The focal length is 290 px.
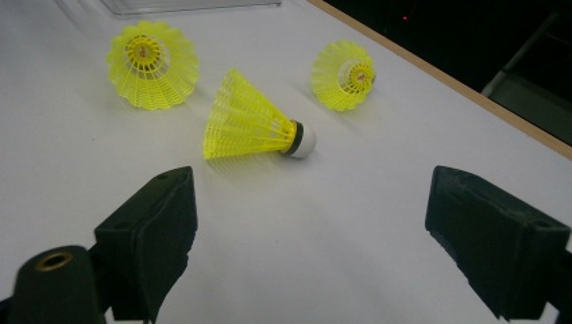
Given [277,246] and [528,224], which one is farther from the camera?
[277,246]

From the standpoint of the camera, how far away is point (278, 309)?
6.07 inches

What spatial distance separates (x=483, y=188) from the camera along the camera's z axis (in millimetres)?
77

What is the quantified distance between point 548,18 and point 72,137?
172.9 centimetres

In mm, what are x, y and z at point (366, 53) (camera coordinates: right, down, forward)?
(73, -99, 266)

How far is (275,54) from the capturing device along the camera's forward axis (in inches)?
13.67

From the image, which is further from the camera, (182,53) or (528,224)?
(182,53)

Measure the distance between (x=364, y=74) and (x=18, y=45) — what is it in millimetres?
322

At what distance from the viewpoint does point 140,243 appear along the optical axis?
6.1cm

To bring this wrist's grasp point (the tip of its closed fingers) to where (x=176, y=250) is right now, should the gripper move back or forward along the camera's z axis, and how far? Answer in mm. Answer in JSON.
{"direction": "back", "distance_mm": 33}

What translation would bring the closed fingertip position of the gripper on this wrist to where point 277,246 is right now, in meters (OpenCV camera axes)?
(-0.014, 0.045, 0.066)

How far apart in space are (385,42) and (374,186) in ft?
1.244

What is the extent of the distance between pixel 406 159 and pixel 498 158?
12.2 centimetres

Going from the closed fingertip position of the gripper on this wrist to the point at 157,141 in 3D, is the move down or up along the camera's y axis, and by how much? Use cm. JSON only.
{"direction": "up", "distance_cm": 2.2}

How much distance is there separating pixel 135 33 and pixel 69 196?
12.4cm

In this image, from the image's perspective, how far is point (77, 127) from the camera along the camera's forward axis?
0.204 meters

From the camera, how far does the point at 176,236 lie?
79 millimetres

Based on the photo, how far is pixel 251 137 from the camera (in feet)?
0.635

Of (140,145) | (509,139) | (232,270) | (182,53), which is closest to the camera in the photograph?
(232,270)

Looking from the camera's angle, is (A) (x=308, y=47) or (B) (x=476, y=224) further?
(A) (x=308, y=47)

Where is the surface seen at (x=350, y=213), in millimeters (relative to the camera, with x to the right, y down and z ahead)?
(46, 37, 210)

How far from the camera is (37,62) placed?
0.239 metres

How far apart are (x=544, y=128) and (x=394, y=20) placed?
103.0 centimetres

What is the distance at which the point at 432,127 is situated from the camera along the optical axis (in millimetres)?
319

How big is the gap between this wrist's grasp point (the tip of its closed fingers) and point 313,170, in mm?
119

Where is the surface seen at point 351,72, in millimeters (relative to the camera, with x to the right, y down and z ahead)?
(72, -99, 322)

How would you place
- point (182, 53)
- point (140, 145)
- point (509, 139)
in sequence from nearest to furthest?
point (140, 145)
point (182, 53)
point (509, 139)
